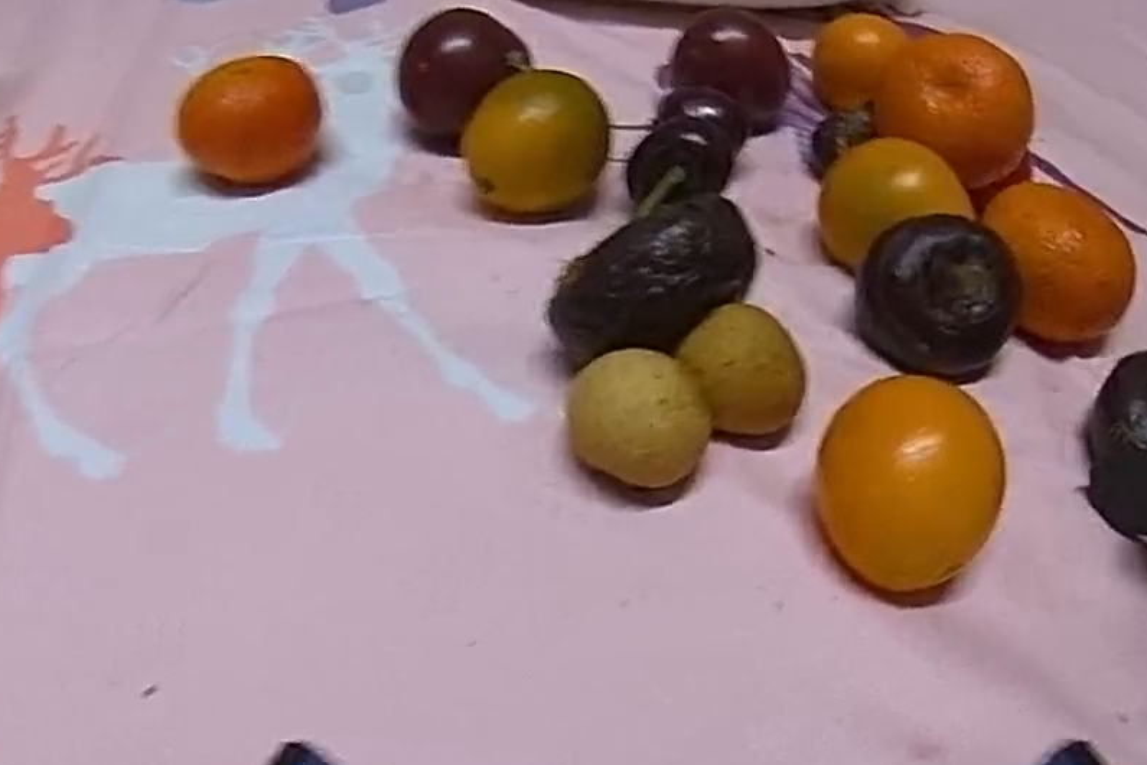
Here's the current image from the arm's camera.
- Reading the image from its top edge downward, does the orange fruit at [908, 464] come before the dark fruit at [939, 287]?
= no
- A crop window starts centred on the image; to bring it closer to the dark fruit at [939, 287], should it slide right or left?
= right
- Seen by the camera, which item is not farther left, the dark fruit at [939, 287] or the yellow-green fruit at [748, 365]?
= the dark fruit
